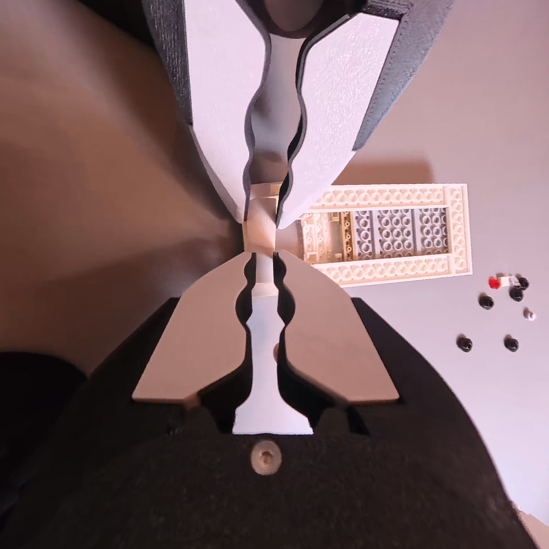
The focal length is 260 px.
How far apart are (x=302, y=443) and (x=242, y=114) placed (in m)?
0.108

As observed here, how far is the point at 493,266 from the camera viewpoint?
0.223 metres

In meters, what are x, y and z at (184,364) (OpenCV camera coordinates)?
(-0.024, 0.024, 0.071)

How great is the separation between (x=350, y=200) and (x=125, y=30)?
0.162m

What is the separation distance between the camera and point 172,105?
6.02 inches

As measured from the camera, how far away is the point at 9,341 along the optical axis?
132 mm

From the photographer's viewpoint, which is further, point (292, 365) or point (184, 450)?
point (292, 365)

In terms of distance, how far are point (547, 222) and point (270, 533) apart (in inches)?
12.78

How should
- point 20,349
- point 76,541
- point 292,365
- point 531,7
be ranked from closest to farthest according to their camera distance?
point 76,541 < point 292,365 < point 20,349 < point 531,7

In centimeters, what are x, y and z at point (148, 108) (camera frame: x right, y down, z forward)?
(-7.3, -9.6, 14.9)

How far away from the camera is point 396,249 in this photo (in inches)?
7.12

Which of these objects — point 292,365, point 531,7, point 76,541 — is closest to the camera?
point 76,541

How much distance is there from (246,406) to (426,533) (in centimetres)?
13.8

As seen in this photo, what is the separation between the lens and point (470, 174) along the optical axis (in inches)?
8.51

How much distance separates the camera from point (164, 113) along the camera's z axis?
15.2 centimetres

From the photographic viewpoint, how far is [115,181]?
145 mm

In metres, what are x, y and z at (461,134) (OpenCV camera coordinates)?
(0.148, -0.111, 0.213)

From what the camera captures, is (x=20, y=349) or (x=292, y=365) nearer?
(x=292, y=365)

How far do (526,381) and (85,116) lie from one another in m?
0.377

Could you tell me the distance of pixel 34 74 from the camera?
13.3 cm

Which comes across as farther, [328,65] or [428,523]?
[328,65]

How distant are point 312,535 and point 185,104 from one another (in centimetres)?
12.6

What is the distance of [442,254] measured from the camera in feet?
0.610
